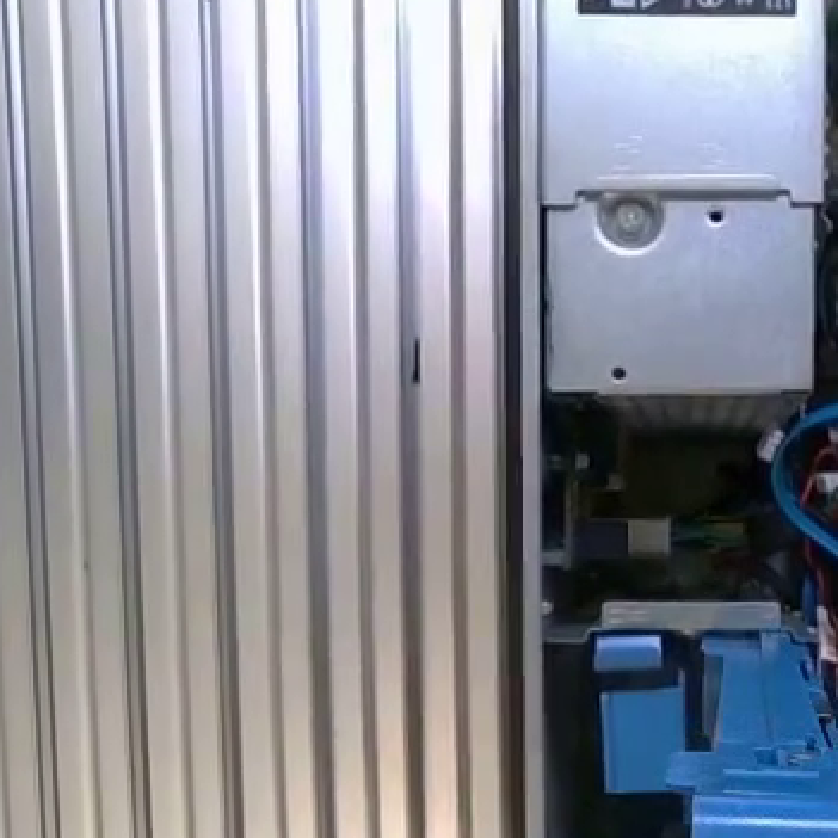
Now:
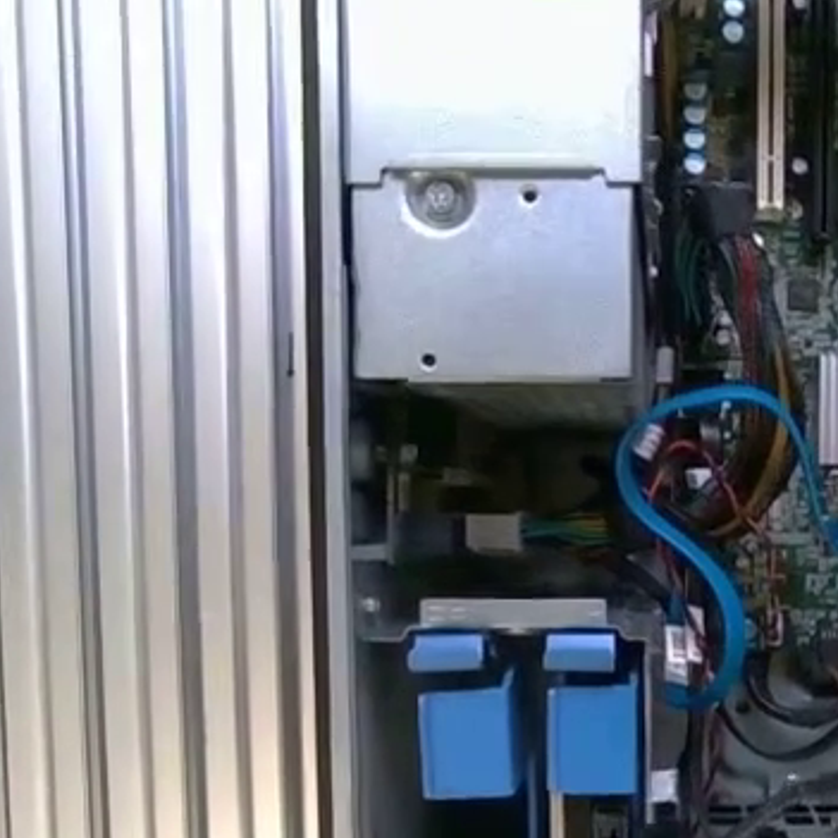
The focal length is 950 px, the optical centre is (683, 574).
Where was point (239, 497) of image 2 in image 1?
[368, 499]
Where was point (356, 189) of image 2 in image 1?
[552, 211]
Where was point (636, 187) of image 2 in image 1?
[817, 207]
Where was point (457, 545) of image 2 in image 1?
[622, 550]
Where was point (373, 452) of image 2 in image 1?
[549, 460]
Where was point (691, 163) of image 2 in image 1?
hidden
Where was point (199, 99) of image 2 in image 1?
[331, 114]
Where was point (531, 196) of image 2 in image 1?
[717, 217]
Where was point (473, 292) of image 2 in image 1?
[662, 308]
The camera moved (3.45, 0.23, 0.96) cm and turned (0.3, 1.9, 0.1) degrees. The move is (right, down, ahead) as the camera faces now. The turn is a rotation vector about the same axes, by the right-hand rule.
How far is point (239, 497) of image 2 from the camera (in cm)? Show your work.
Same point in image 1: (368, 499)
Lens distortion: small
Without the rotation = (368, 499) rotated by (-0.3, -1.9, -0.1) degrees = (333, 504)
Shift in x = 333 - 239 = 94 px
Pixels from centre = 333 - 683 = -350 px
Depth = (focal length * move right - pixels from centre * move ahead) / shift = (950 * 3.45 - (-350) * 0.96) / 94 = (3277.5 - (-336)) / 94 = 3613.5 / 94 = 38.4 cm
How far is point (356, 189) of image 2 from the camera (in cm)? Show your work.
Same point in image 1: (552, 211)
Lens distortion: small
Without the rotation = (552, 211) rotated by (-0.3, -1.9, -0.1) degrees = (519, 215)
Shift in x = 519 - 356 = 163 px
Pixels from centre = 519 - 683 = -164 px
Depth = (focal length * move right - pixels from centre * move ahead) / shift = (950 * 3.45 - (-164) * 0.96) / 163 = (3277.5 - (-157.44)) / 163 = 3434.94 / 163 = 21.1 cm
